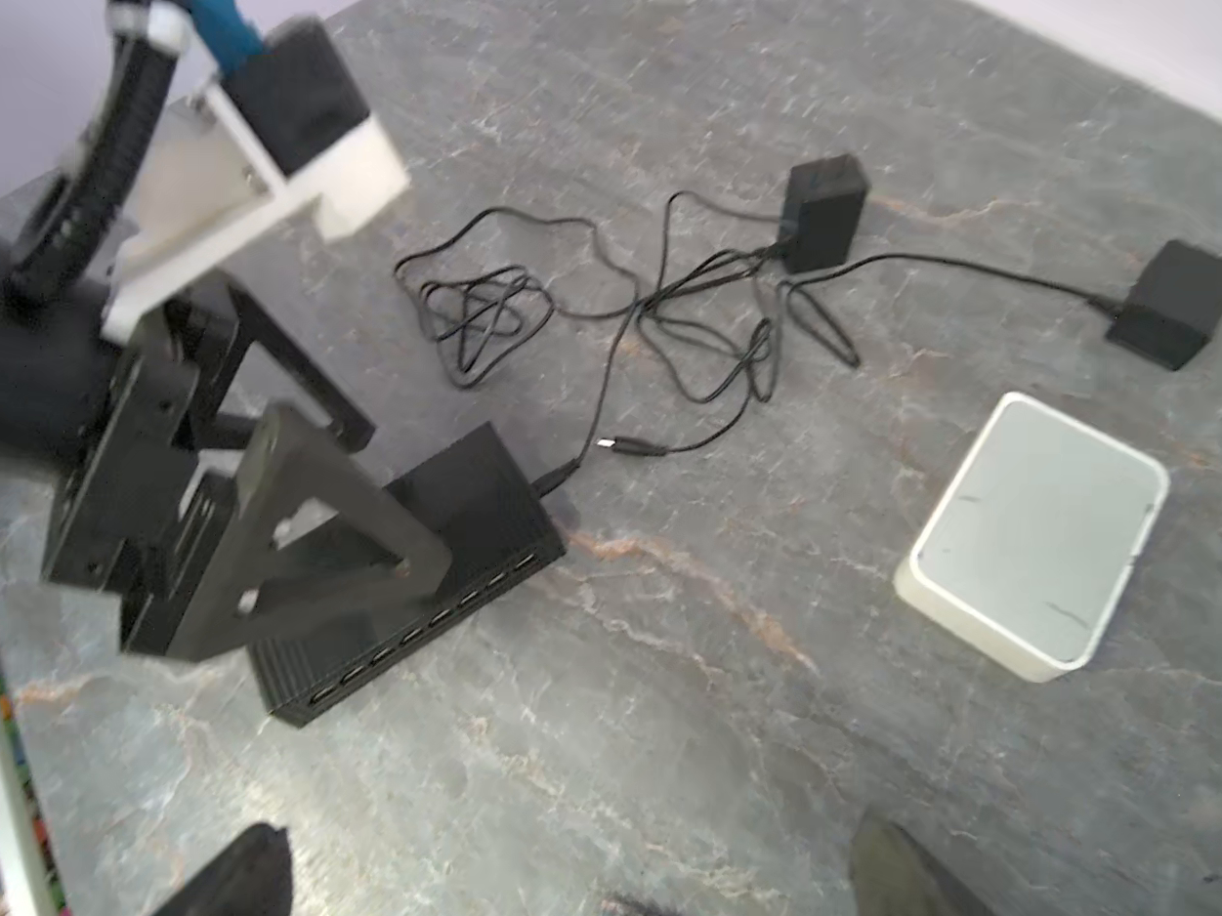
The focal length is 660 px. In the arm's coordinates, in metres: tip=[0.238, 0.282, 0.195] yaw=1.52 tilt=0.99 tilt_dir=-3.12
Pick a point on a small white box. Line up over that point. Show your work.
Small white box: pixel (1019, 562)
Where the gripper would land: (617, 875)
Error right in the picture: about 0.168 m
Error up in the picture: about 0.102 m
Picture right, in the arm's axes = (cos(yaw), sin(yaw)) = (cos(1.52), sin(1.52)) = (0.051, 0.999)
Picture up, in the arm's axes = (-sin(yaw), cos(yaw)) = (-0.999, 0.051)
Move = error right * picture right + error up * picture up = 0.168 * (0.051, 0.999) + 0.102 * (-0.999, 0.051) = (-0.093, 0.173) m
Target = tip + move = (0.238, 0.282) + (-0.093, 0.173) = (0.145, 0.455) m
Length of the move = sqrt((-0.093)^2 + 0.173^2) = 0.196 m
Lined up to begin with (within 0.02 m)? 0.196 >= 0.02, so no
